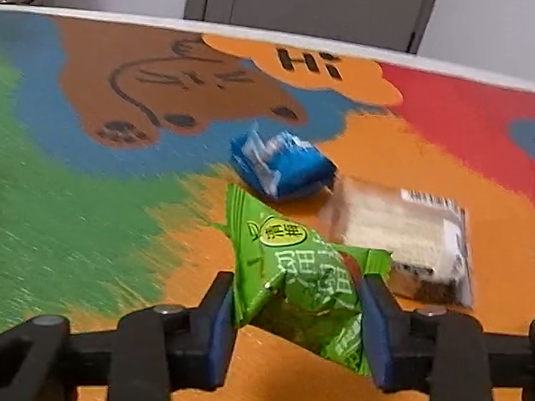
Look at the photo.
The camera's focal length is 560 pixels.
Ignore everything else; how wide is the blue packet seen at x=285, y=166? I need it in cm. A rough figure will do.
around 4 cm
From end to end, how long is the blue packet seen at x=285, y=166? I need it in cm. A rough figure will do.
around 5 cm
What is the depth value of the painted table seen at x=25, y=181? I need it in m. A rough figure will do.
around 0.25 m
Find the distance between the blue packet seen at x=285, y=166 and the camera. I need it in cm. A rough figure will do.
around 27 cm
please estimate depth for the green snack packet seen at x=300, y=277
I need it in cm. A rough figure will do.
around 14 cm
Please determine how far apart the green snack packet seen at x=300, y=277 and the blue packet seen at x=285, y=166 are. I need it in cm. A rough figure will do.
around 13 cm
